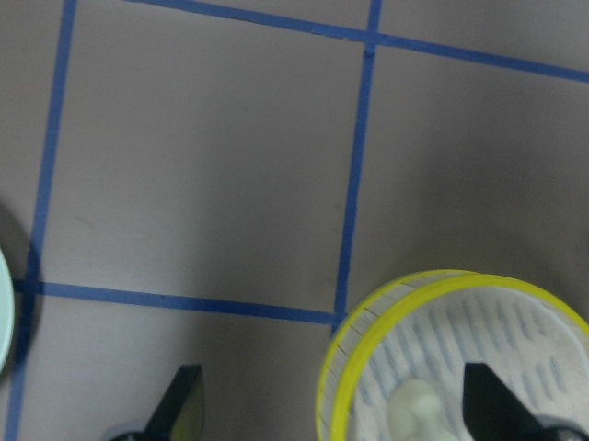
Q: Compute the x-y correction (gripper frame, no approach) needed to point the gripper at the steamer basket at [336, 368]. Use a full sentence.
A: The in-plane displacement from the gripper axis to the steamer basket at [336, 368] amounts to 16 mm to the right and 64 mm down.
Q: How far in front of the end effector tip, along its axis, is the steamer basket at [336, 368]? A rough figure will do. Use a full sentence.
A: Ignoring sideways offset, the steamer basket at [336, 368] is ahead of the fingertips along the gripper's pointing direction by 142 mm.
